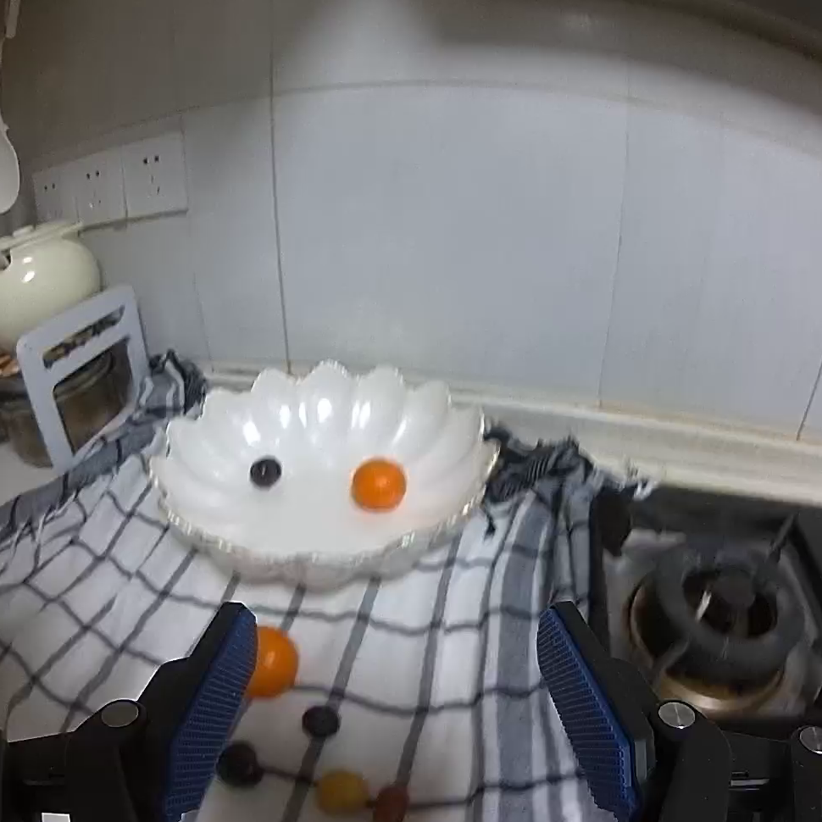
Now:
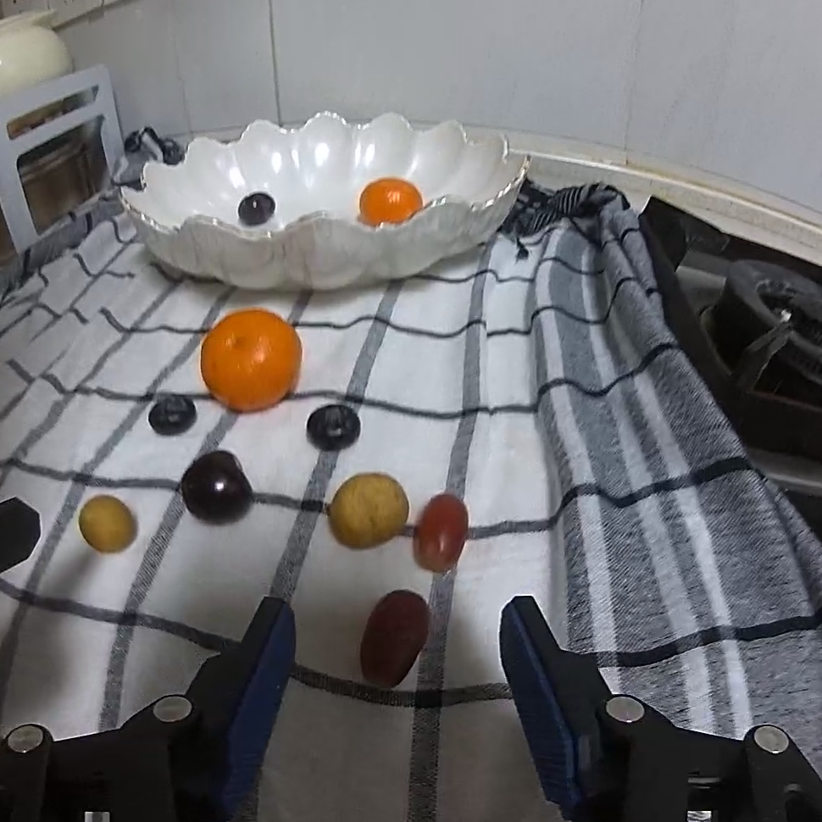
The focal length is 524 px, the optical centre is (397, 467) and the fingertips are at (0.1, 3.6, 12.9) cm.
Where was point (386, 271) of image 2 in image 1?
[368, 576]
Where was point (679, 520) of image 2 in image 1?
[559, 806]
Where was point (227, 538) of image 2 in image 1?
[246, 798]
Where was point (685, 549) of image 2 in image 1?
out of view
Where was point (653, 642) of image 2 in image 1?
out of view
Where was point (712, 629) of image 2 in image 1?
out of view
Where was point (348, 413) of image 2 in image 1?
[332, 715]
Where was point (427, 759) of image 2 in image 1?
out of view
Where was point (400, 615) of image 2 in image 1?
out of view
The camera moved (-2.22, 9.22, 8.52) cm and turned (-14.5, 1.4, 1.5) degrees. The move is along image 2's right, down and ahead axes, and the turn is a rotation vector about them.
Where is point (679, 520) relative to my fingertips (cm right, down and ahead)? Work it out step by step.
In image 1: (559, 806)
Lens distortion: large, but it mostly cancels out here
Without the rotation = (559, 806) rotated by (14.5, -1.4, -1.5) degrees = (534, 636)
Parallax in x = 534 - 679 = -145 px
Pixels from centre = 534 - 397 = 137 px
Depth = (focal length · move right - pixels from centre · move ahead) / parallax = (524 · (-2.22) - 137 · 8.52) / (-145) = (-1163.28 - 1167.24) / (-145) = -2330.52 / (-145) = 16.1 cm
Right of the camera ≈ 9.7 cm
Down from the camera ≈ 1.8 cm
Offset = (right, down, depth) - fingertips = (9.7, 1.8, 16.1) - (0.1, 3.6, 12.9) = (9.6, -1.8, 3.2) cm
Between the fingers? no
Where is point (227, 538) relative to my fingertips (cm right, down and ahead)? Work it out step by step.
In image 1: (246, 798)
Lens distortion: too large to triangulate
Depth ≈ 18.7 cm
Right of the camera ≈ -6.3 cm
Down from the camera ≈ 2.7 cm
Offset = (right, down, depth) - fingertips = (-6.3, 2.7, 18.7) - (0.1, 3.6, 12.9) = (-6.4, -0.9, 5.8) cm
Between the fingers? no
